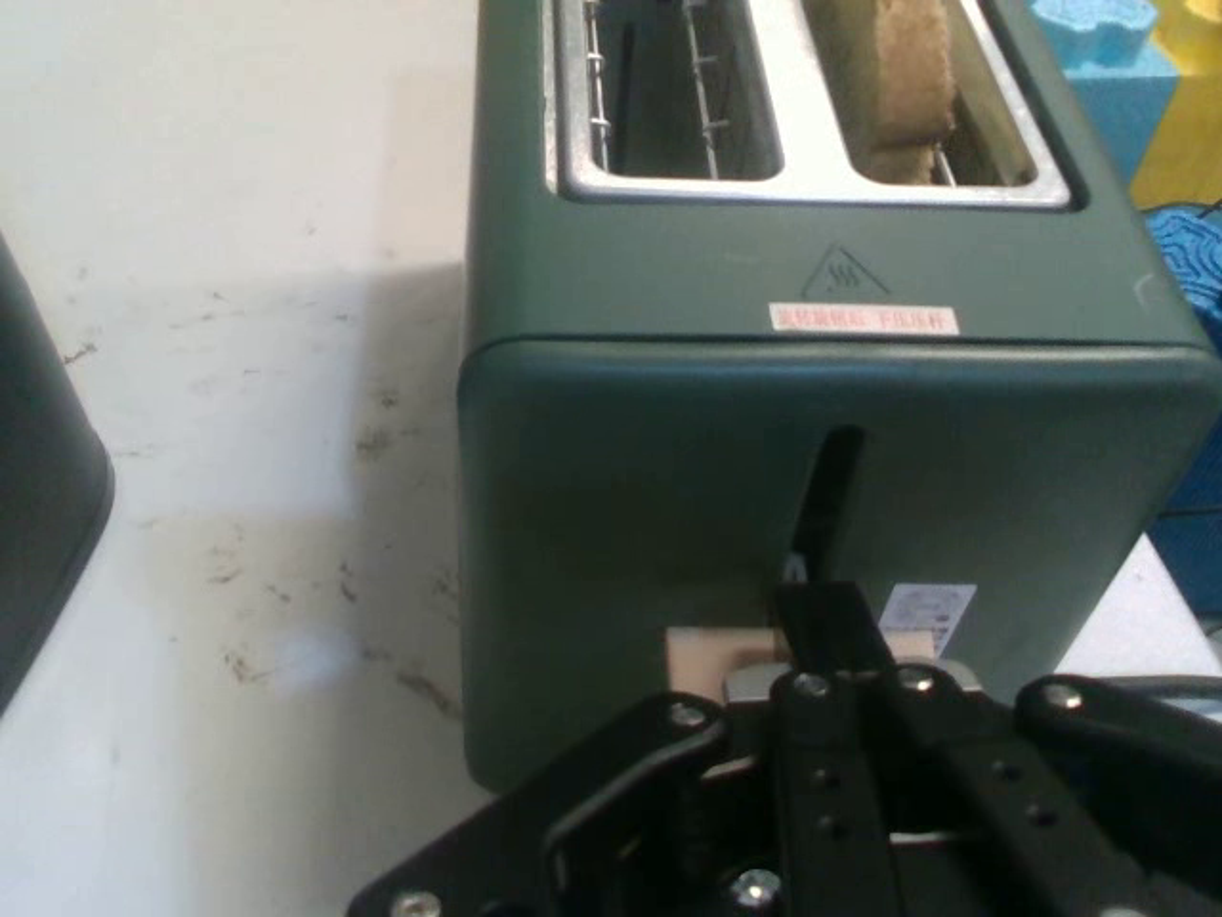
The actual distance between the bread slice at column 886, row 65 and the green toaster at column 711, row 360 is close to 7 centimetres.
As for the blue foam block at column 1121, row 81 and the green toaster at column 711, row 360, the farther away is the blue foam block.
